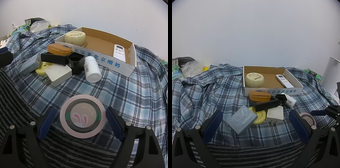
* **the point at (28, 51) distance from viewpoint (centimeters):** 21.4
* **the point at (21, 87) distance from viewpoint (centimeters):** 15.0
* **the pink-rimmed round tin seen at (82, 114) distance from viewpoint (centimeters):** 11.3
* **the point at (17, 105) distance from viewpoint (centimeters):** 10.1
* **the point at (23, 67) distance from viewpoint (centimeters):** 16.1
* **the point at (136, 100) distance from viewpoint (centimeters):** 15.0
